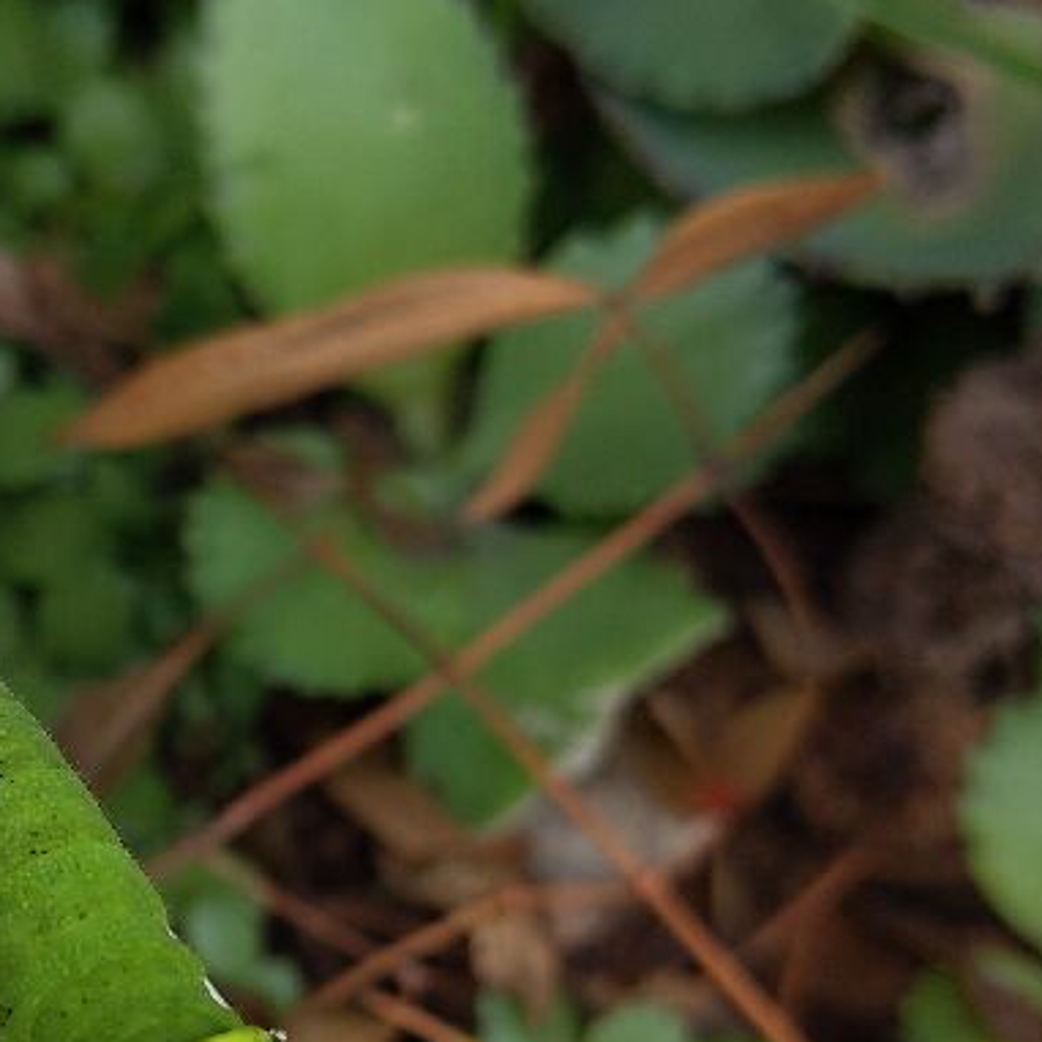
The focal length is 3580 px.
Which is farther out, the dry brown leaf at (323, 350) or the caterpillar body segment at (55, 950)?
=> dry brown leaf
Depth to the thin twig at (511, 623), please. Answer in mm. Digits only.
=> 271
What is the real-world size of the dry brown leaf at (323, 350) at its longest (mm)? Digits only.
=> 40
